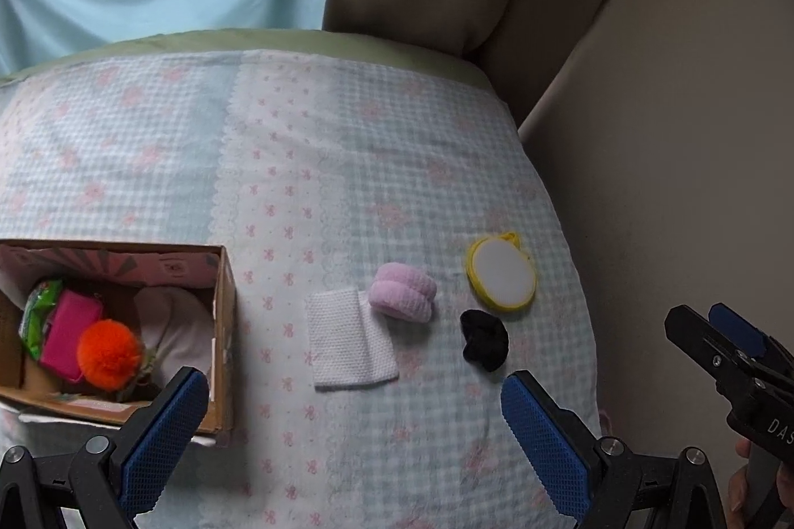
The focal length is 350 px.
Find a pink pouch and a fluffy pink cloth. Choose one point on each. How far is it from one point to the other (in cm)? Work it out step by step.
Pink pouch: pixel (77, 312), depth ≈ 28.8 cm
Fluffy pink cloth: pixel (401, 292), depth ≈ 36.7 cm
Offset in the image plane ≈ 35.3 cm
Depth offset = 36.7 - 28.8 = 7.9 cm
Distance = sqrt(offset in the image plane^2 + depth offset^2) = sqrt(35.3^2 + 7.9^2) = 36.2 cm
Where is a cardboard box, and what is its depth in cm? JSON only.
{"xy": [112, 271], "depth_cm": 31.5}
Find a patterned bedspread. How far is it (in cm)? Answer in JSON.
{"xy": [389, 512], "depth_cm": 31.2}
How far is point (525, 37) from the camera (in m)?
0.577
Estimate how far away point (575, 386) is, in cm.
40.8
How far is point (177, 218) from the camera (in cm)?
40.0
